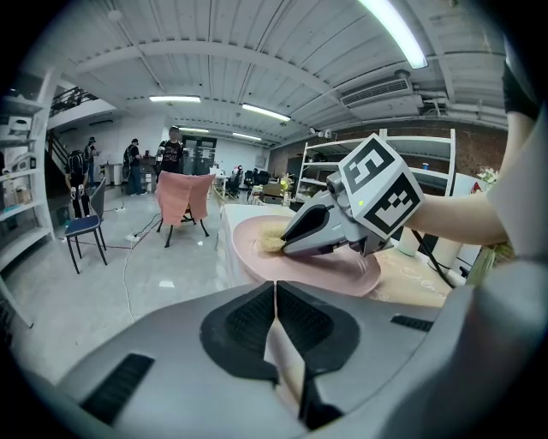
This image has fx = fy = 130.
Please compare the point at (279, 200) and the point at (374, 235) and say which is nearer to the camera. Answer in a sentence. Out of the point at (279, 200) and the point at (374, 235), closest to the camera is the point at (374, 235).
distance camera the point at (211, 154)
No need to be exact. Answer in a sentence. The distance from the camera to the point at (211, 154) is 4.9 m.
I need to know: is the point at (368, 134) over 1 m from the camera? yes
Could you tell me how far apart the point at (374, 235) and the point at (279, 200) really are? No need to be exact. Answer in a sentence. The distance of the point at (374, 235) from the point at (279, 200) is about 1.1 m.
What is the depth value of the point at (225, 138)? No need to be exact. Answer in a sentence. The range from the camera to the point at (225, 138) is 4.8 m.
